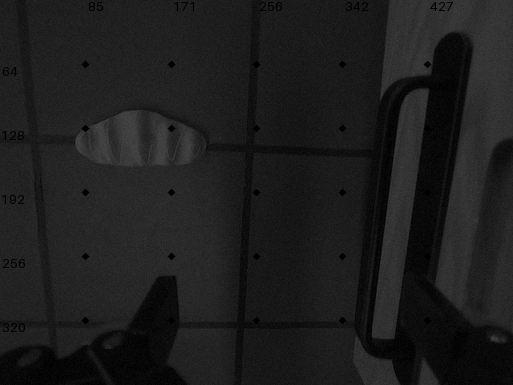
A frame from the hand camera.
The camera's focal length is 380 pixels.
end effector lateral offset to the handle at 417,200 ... Right: 8.5 centimetres
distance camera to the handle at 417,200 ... 23.8 centimetres
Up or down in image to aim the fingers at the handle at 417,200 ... Up
